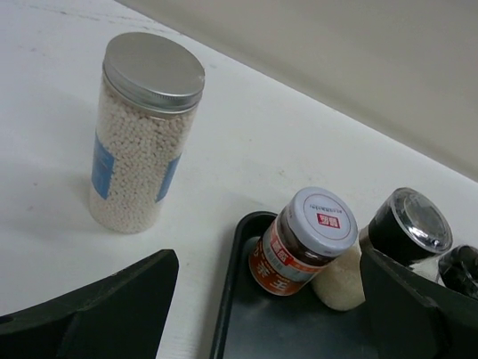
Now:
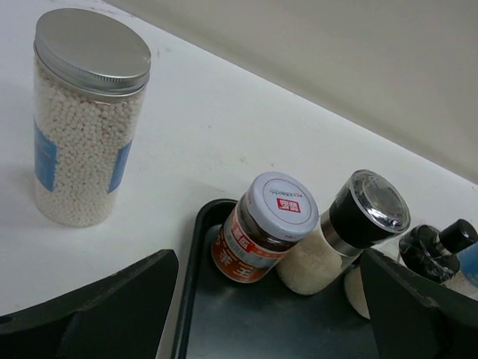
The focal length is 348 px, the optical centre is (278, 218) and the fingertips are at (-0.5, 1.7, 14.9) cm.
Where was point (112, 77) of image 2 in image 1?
[170, 96]
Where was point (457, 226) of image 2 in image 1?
out of view
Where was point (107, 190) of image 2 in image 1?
[155, 199]
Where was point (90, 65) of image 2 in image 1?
[151, 84]
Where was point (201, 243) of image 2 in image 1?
[239, 254]
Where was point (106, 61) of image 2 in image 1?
[165, 80]
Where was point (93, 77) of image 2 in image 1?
[153, 95]
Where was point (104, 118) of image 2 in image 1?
[159, 132]
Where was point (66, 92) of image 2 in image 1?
[127, 108]
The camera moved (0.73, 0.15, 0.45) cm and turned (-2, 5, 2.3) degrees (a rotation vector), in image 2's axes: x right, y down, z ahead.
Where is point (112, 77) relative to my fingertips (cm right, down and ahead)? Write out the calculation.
Same point in image 1: (170, 96)
Lens distortion: small
Corrected for the turn = (170, 96) rotated by (2, -5, -2.3) degrees = (129, 83)
Parallax in x = 129 - 112 = 17 px
Pixels from centre = 129 - 278 = -149 px
Depth = (focal length * move right - pixels from centre * move ahead) / parallax = (348 * 0.73 - (-149) * 0.45) / 17 = (254.04 - (-67.05)) / 17 = 321.09 / 17 = 18.9 cm
Right of the camera = (x - centre x) * depth / focal length = (112 - 278) * 18.9 / 348 = -9.0 cm
Down from the camera = (y - centre y) * depth / focal length = (77 - 218) * 18.9 / 348 = -7.7 cm
Offset = (right, down, depth) - fingertips = (-9.0, -7.7, 18.9) - (-0.5, 1.7, 14.9) = (-8.5, -9.4, 4.0) cm
Between the fingers? no
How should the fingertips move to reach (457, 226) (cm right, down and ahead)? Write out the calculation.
Same point in image 1: out of view, so can't triangulate
Depth by eye: about 30.1 cm
Right of the camera: about 15.7 cm
Down from the camera: about 0.7 cm
Offset = (right, down, depth) - fingertips = (15.7, 0.7, 30.1) - (-0.5, 1.7, 14.9) = (16.2, -1.0, 15.2) cm
Between the fingers? no
